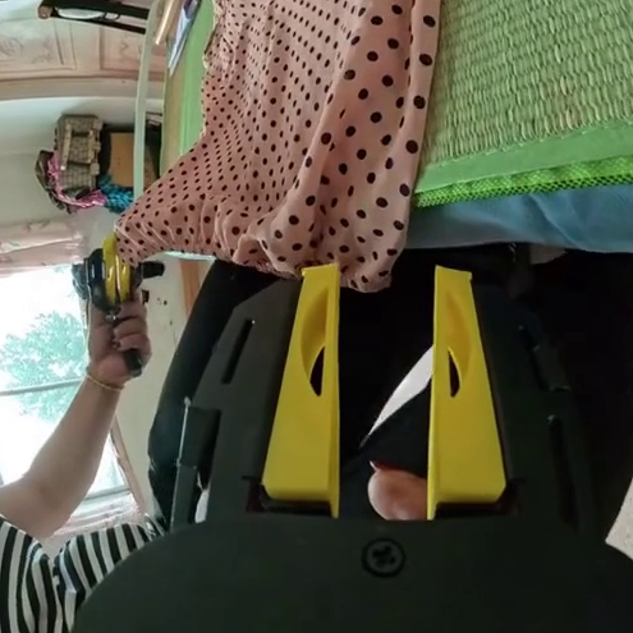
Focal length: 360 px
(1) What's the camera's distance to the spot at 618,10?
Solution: About 0.073 m.
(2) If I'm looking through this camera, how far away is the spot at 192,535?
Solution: About 0.053 m.
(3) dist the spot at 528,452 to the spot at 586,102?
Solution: About 0.135 m.
